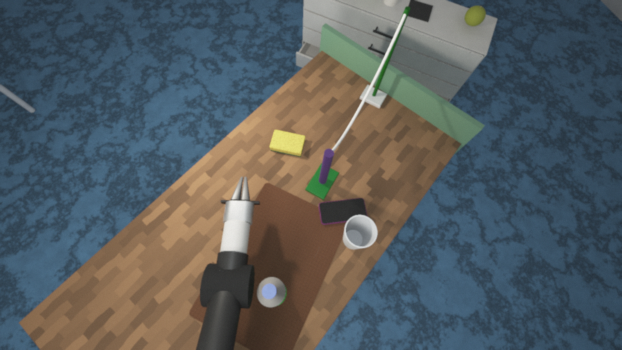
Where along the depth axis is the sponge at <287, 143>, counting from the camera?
Roughly 955 mm from the viewpoint.

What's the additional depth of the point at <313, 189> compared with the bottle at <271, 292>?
Estimated 286 mm.

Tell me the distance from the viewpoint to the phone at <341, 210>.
I'd estimate 897 mm.

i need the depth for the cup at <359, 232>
About 875 mm from the camera.

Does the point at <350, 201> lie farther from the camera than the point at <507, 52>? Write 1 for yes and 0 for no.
0

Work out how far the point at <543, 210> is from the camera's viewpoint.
The depth is 1590 mm.

